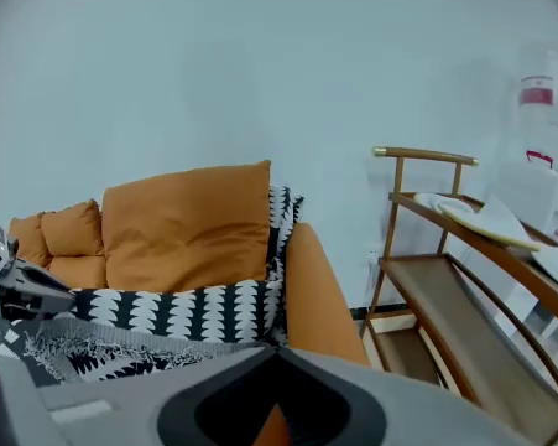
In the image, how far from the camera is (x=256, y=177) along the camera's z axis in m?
0.44

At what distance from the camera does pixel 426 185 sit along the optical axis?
22.59 inches

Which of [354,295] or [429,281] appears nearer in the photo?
[429,281]

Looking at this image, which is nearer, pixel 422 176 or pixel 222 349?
pixel 222 349

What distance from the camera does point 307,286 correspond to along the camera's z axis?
31.2cm

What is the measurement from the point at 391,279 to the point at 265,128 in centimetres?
56.6

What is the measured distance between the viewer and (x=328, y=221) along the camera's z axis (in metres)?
0.62

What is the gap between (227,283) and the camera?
0.39 m

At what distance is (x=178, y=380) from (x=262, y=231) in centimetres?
38.6

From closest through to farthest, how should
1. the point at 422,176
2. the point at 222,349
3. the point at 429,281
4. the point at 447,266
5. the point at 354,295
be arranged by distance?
the point at 222,349 → the point at 429,281 → the point at 447,266 → the point at 422,176 → the point at 354,295

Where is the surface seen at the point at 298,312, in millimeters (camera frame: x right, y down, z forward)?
(31, 139, 268)

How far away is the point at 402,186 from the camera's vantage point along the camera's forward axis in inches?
22.78

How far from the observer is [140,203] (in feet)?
1.37

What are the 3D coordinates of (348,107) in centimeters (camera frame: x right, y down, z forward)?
(19.6, -34.1, 50.0)

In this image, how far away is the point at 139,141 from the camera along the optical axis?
513 mm

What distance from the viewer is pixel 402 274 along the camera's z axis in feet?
1.58

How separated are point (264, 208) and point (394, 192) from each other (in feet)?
1.23

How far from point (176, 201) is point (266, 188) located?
0.21m

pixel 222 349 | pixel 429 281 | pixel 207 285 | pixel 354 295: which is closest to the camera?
pixel 222 349

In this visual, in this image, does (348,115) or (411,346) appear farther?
(411,346)

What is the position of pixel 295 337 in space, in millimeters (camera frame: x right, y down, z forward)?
(23, 160, 231)

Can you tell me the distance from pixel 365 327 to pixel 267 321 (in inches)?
20.82

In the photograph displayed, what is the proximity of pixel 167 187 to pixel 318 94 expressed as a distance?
0.47 metres
